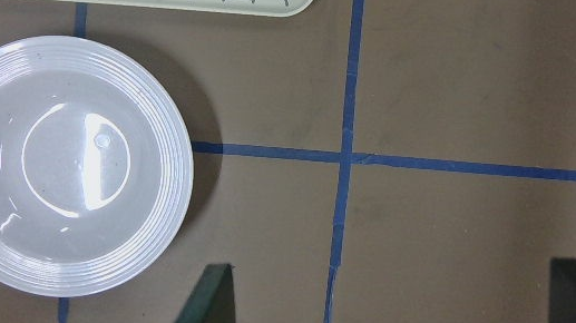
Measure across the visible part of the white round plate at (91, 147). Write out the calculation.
Physical span ≈ 21.6 cm
Opposite edges: (91, 41), (91, 292)
Apparent span = 292 − 41 = 251 px
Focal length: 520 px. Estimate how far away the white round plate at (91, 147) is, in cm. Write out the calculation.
Distance = focal length × physical span ÷ apparent span = 520 × 21.6 ÷ 251 = 44.7 cm
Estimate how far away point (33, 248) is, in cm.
44.9
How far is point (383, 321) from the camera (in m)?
0.490
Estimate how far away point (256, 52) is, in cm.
46.7
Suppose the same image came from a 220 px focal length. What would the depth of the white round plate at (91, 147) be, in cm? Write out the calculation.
Distance = focal length × physical span ÷ apparent span = 220 × 21.6 ÷ 251 = 18.9 cm
